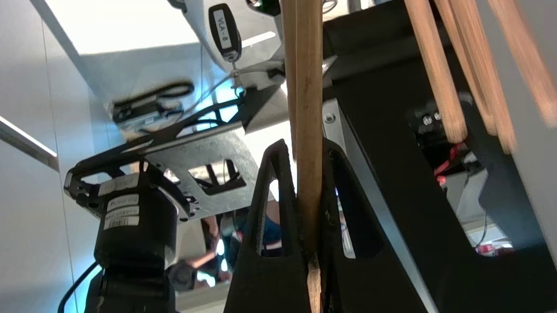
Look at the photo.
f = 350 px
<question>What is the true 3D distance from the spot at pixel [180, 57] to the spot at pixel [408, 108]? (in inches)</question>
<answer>roughly 38.9 in</answer>
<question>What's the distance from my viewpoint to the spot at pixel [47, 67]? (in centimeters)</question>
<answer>roughly 74.3 cm</answer>
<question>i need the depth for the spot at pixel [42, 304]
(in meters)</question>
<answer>roughly 0.477 m</answer>
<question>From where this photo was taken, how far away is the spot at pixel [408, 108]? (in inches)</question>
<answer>roughly 12.1 in</answer>
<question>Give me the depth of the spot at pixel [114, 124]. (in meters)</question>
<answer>roughly 1.326 m</answer>
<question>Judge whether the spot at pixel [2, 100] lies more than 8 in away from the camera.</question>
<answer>yes</answer>
